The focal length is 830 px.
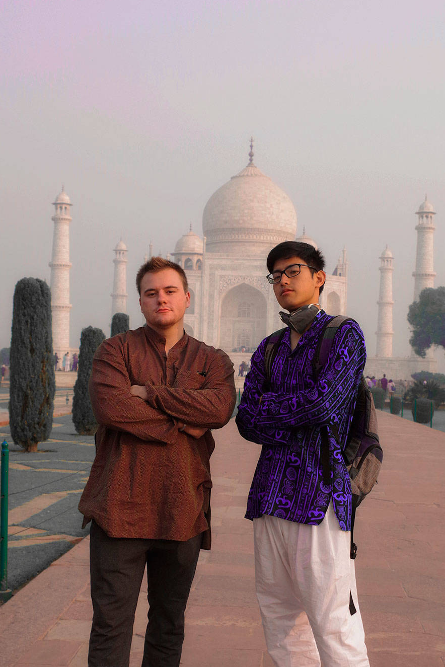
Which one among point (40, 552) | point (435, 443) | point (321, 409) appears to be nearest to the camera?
point (321, 409)

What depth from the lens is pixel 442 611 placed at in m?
3.44

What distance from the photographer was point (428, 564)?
14.2 ft

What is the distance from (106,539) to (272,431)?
0.50 meters

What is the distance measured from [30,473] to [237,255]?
34535 millimetres

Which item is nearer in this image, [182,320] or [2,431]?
[182,320]

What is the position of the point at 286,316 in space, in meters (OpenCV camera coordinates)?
(0.17, -0.04, 2.18)

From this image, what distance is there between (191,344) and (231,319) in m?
42.5

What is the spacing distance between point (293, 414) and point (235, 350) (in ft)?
132

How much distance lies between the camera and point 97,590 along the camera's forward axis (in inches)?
83.1

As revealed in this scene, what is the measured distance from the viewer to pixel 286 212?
148 feet

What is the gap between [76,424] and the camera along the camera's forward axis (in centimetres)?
1247

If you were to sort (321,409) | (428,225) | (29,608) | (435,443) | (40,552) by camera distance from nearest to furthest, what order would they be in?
(321,409), (29,608), (40,552), (435,443), (428,225)

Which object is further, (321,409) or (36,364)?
(36,364)

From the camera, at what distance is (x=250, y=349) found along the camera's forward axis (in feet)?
139

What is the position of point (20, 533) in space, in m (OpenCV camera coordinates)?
(-1.26, 1.25, 5.24)

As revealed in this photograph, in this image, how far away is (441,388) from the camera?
25824 millimetres

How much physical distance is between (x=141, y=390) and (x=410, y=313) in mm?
42325

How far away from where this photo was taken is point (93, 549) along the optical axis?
216cm

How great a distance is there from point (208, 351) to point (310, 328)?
304 millimetres

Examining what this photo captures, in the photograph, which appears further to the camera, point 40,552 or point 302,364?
point 40,552

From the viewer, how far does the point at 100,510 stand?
2.10 m

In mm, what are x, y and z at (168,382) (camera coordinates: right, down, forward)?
(-144, 133, 2254)
